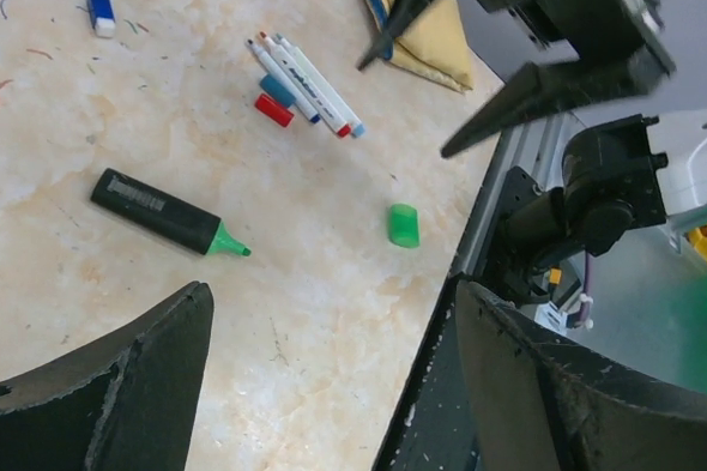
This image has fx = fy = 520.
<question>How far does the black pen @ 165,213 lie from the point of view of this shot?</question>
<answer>about 30.7 centimeters</answer>
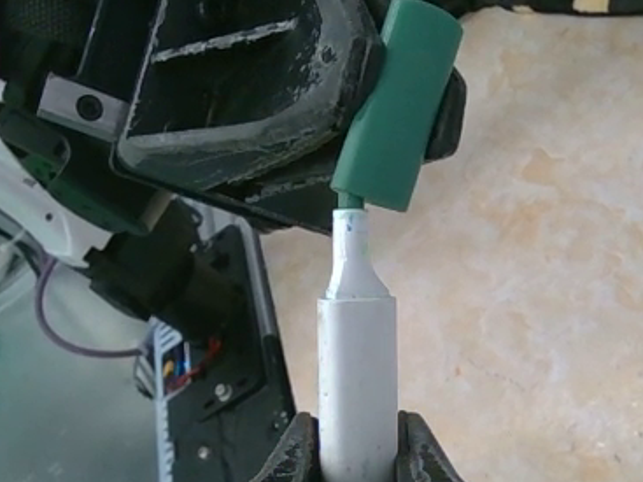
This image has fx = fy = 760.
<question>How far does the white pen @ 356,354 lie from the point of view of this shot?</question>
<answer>about 11.4 centimeters</answer>
